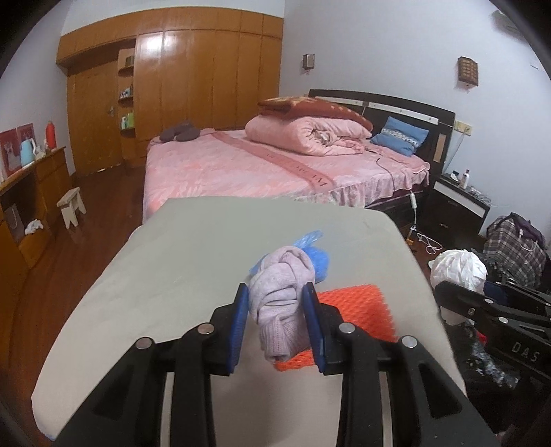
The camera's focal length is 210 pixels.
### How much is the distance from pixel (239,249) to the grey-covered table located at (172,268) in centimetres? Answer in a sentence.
The distance is about 11.5 cm.

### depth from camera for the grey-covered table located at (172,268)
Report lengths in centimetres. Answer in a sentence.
Its depth is about 29.7 cm.

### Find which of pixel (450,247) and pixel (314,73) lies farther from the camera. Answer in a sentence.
Pixel (314,73) sits farther back.

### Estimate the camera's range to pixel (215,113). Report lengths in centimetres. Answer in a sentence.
It's roughly 271.5 cm from the lens.

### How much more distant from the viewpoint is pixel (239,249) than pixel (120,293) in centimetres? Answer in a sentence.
Pixel (239,249) is 10.6 cm farther back.

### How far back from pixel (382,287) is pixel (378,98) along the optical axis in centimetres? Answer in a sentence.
It's 133.8 cm farther away.

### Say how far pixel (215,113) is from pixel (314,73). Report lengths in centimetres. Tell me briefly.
155.7 cm

